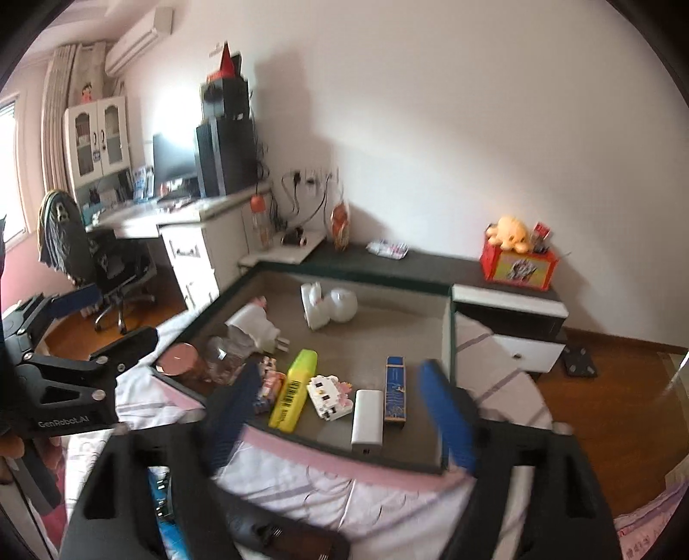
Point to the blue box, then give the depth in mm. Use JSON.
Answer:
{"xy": [395, 394], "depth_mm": 230}

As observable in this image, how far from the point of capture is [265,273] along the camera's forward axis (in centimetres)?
38.8

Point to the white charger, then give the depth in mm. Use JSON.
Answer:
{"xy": [366, 415], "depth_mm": 188}

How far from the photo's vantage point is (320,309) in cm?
31.4

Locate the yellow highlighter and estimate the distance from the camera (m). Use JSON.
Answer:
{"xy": [295, 394], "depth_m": 0.234}

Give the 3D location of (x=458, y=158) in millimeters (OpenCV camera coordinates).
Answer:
(523, -600, 970)

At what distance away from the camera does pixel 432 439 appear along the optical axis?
0.660ft

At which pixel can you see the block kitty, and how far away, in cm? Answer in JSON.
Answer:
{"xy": [329, 396], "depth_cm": 22.0}

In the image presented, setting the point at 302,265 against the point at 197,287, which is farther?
the point at 197,287

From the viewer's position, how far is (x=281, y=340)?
0.313m

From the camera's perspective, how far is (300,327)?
0.338 metres

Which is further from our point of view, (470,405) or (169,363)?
(169,363)

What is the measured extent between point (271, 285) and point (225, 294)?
8.6cm

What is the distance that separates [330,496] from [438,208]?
3.948 ft

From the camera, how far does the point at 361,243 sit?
4.403ft

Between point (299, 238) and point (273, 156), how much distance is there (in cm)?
48.3

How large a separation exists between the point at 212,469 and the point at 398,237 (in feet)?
4.248

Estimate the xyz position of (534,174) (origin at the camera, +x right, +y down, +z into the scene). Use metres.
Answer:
(0.884, -0.547, 0.866)

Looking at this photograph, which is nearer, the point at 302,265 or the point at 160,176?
the point at 302,265

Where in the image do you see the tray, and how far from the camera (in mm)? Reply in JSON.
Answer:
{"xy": [448, 340], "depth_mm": 261}

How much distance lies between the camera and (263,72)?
966 mm

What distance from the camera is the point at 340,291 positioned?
1.057 feet
